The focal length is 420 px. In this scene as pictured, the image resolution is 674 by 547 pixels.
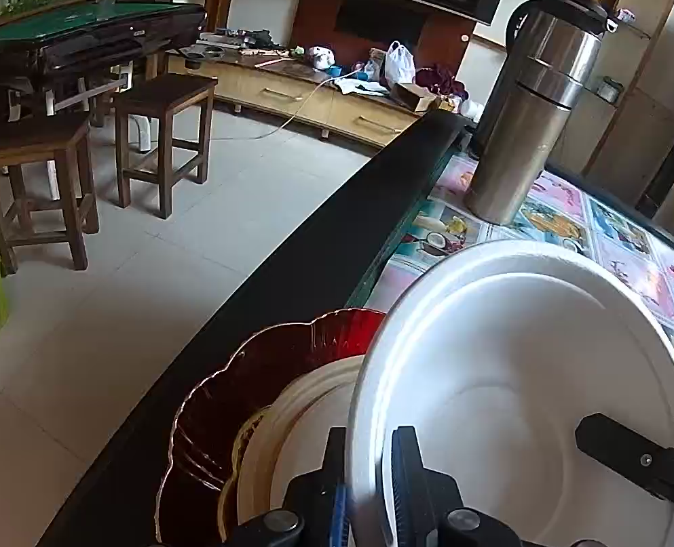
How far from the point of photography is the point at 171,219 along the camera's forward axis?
4.802 ft

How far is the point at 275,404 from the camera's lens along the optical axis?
161 millimetres

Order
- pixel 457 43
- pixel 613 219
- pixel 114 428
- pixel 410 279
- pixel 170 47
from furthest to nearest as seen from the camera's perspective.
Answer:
1. pixel 457 43
2. pixel 170 47
3. pixel 114 428
4. pixel 613 219
5. pixel 410 279

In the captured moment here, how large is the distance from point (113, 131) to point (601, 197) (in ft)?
7.245

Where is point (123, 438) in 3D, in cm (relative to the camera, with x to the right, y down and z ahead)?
(-11.0, 7.9, 18.0)

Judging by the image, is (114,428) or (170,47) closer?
(114,428)

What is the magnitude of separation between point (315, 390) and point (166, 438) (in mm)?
87

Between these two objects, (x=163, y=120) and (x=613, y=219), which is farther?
(x=163, y=120)

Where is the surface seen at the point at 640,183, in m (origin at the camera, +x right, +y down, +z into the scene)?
(1.677, -0.576, 1.876)

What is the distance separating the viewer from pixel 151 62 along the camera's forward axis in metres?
1.920

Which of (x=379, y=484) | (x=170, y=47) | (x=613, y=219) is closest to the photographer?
(x=379, y=484)

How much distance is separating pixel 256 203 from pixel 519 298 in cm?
155.9

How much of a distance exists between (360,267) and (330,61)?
2316mm

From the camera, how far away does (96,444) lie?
0.811 m

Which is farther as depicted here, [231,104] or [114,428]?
[231,104]

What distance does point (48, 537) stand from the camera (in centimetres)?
13.1

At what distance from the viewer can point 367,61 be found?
90.03 inches

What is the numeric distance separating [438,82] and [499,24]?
50.8cm

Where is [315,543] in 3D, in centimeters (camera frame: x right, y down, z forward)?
(-0.5, 5.1, 6.9)

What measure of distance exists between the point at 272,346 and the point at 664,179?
2.273 m

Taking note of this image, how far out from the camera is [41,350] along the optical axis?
0.956 metres

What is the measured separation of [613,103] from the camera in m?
1.762

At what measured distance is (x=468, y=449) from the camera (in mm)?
146
